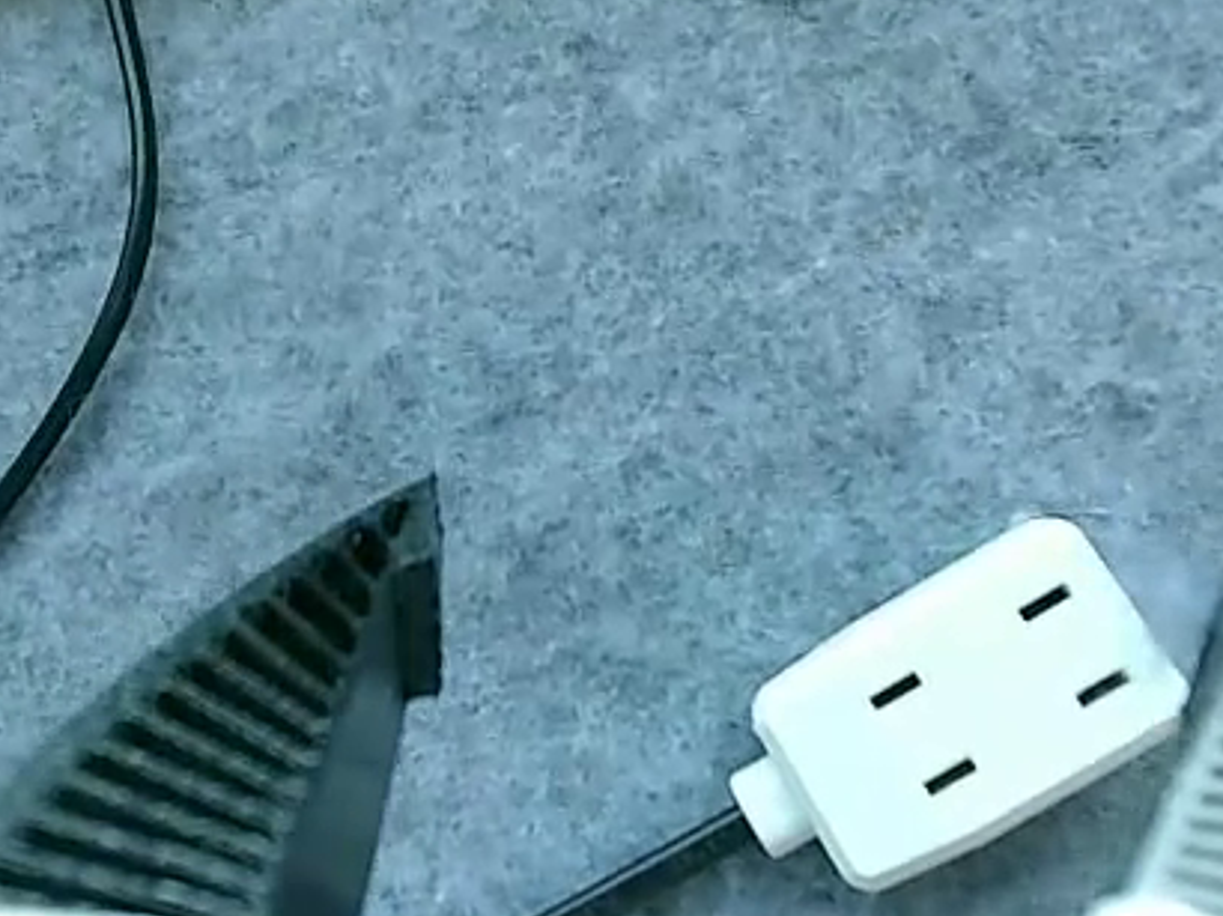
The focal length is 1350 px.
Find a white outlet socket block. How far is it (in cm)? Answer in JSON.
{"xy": [970, 702], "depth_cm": 16.9}
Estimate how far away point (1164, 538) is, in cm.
18.8
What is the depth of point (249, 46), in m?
0.224
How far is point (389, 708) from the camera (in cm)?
10.7
